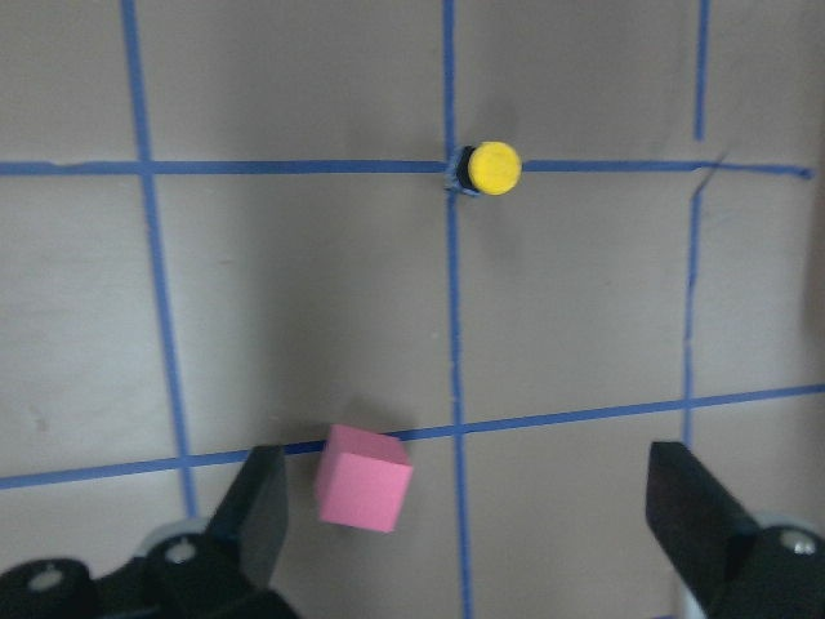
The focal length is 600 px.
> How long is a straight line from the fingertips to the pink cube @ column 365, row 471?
Around 331 millimeters
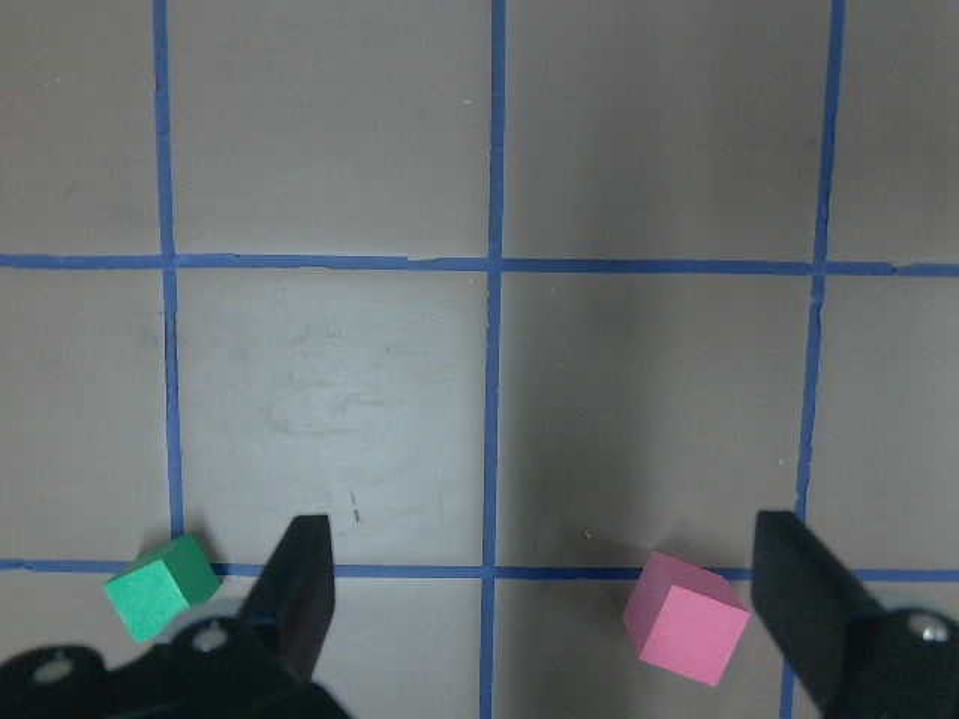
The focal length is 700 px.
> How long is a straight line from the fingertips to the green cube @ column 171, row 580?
Around 415 millimeters
